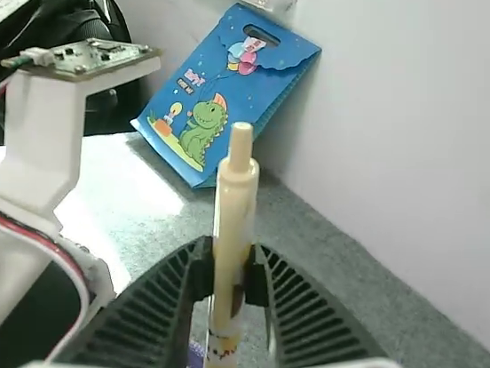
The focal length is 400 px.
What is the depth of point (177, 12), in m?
0.796
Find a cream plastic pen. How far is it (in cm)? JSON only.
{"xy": [233, 217], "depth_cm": 11.3}
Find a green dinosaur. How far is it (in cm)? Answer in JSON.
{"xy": [202, 132], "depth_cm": 62.2}
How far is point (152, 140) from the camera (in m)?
0.648
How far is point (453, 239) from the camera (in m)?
0.473
